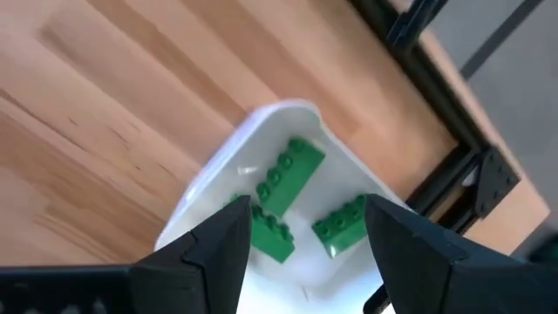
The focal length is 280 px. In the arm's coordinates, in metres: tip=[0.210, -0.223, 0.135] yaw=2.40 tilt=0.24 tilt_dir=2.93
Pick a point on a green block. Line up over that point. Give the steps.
Green block: at (299, 160)
Where the gripper would land: (261, 140)
Gap right in the image ≈ 0.026 m
Gap up in the image ≈ -0.012 m
Image right, in the arm's axes = (cos(yaw), sin(yaw)) = (cos(2.40), sin(2.40)) = (-0.737, 0.675)
Image up, in the arm's axes = (-sin(yaw), cos(yaw)) = (-0.675, -0.737)
Move = gap right × image right + gap up × image up = 0.026 × (-0.737, 0.675) + (-0.012) × (-0.675, -0.737) = (-0.011, 0.026) m
New position = tip + move = (0.210, -0.223) + (-0.011, 0.026) = (0.199, -0.197) m
Length of the move = √((-0.011)² + 0.026²) = 0.028 m
Lined up before the move (within 0.02 m)? 0.028 ≥ 0.02, so no
